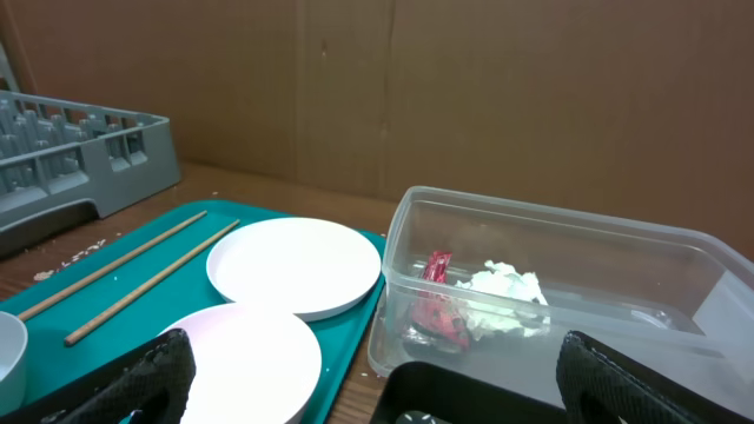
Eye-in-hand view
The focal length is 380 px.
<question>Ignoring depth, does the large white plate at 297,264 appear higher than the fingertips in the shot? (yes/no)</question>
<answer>Yes.</answer>
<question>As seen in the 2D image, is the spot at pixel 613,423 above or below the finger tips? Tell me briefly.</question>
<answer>In the 2D image, the spot at pixel 613,423 is below the finger tips.</answer>
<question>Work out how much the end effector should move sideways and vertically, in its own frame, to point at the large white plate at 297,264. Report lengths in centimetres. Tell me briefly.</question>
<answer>It's 8.9 centimeters left and 16.6 centimeters down.</answer>
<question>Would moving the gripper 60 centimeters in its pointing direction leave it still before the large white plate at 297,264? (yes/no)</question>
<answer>no</answer>
